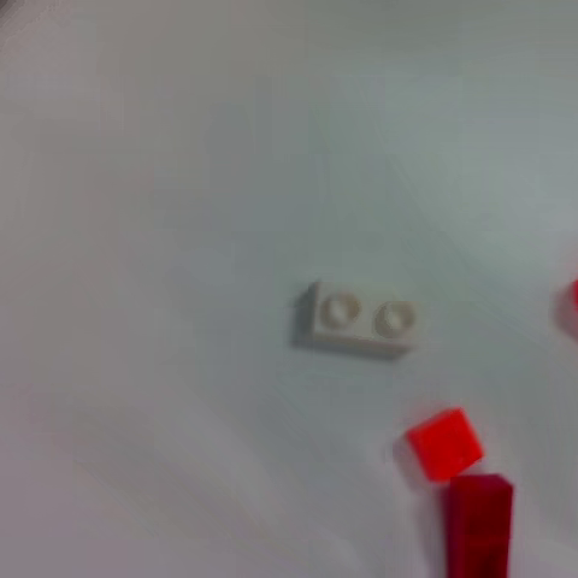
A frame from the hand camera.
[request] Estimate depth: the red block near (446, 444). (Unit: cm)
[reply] 20.4 cm
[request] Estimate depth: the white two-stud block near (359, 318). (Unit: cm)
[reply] 20.1 cm
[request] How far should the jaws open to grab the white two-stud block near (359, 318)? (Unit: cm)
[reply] 1.7 cm
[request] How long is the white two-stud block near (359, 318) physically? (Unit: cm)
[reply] 3.0 cm
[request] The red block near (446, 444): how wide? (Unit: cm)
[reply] 1.7 cm
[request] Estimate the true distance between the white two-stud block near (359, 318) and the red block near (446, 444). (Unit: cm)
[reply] 4.3 cm
